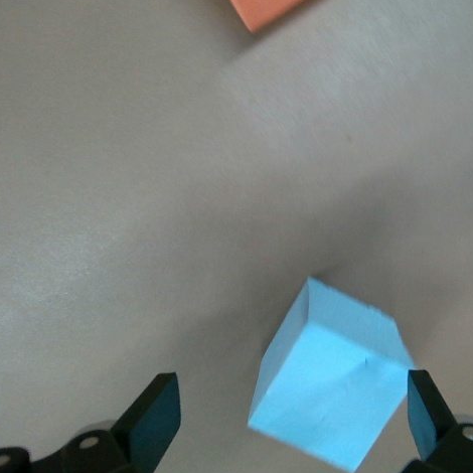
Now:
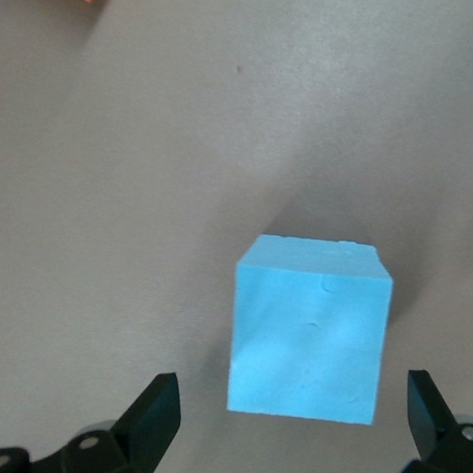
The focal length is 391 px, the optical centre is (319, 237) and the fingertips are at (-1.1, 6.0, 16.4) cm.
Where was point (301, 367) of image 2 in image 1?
[322, 410]
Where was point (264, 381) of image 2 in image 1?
[287, 412]
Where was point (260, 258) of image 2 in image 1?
[320, 316]
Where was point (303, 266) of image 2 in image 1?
[350, 333]
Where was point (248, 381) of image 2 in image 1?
[274, 408]
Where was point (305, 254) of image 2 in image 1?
[350, 318]
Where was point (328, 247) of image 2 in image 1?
[364, 314]
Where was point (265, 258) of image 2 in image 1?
[323, 316]
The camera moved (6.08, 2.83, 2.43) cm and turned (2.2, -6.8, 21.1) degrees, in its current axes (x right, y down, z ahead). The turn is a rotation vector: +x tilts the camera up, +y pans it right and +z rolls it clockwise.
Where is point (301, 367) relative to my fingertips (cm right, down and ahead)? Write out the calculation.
Match in image 1: (322, 410)
Lens distortion: small
Without the rotation = (322, 410) rotated by (-2.2, 6.8, -21.1) degrees = (436, 409)
Disparity in x = 436 - 301 = 135 px
Pixels from centre = 436 - 319 = 117 px
Depth = (focal length * move right - pixels from centre * move ahead) / disparity = (391 * 6.08 - 117 * 2.43) / 135 = (2377.28 - 284.31) / 135 = 2092.97 / 135 = 15.5 cm
Right of the camera = (x - centre x) * depth / focal length = (301 - 319) * 15.5 / 391 = -0.7 cm
Down from the camera = (y - centre y) * depth / focal length = (367 - 237) * 15.5 / 391 = 5.2 cm
Offset = (right, down, depth) - fingertips = (-0.7, 5.2, 15.5) - (-1.1, 6.0, 16.4) = (0.4, -0.8, -0.9) cm
Between the fingers? yes
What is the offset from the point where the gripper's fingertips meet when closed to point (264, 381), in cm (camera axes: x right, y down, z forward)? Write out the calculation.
Match in image 1: (287, 412)
Lens distortion: small
Without the rotation = (287, 412) rotated by (-2.2, 6.8, -21.1) degrees = (402, 423)
Disparity in x = 402 - 264 = 138 px
Pixels from centre = 402 - 319 = 83 px
Depth = (focal length * move right - pixels from centre * move ahead) / disparity = (391 * 6.08 - 83 * 2.43) / 138 = (2377.28 - 201.69) / 138 = 2175.59 / 138 = 15.8 cm
Right of the camera = (x - centre x) * depth / focal length = (264 - 319) * 15.8 / 391 = -2.2 cm
Down from the camera = (y - centre y) * depth / focal length = (381 - 237) * 15.8 / 391 = 5.8 cm
Offset = (right, down, depth) - fingertips = (-2.2, 5.8, 15.8) - (-1.1, 6.0, 16.4) = (-1.1, -0.2, -0.6) cm
Between the fingers? yes
